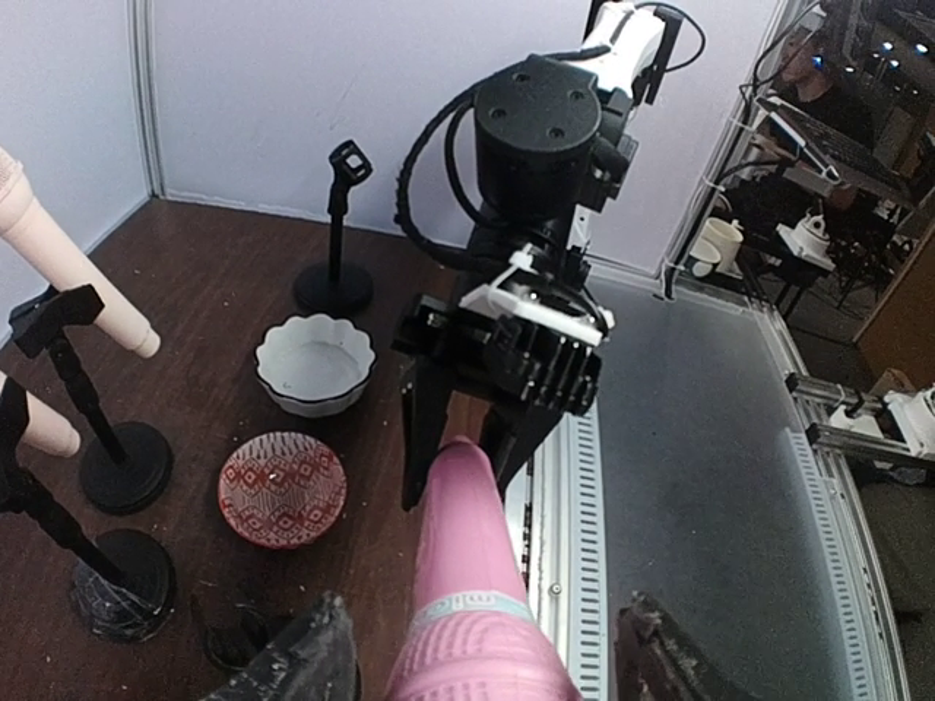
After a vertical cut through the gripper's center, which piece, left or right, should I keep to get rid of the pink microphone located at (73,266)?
right
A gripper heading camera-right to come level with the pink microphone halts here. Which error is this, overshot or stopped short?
overshot
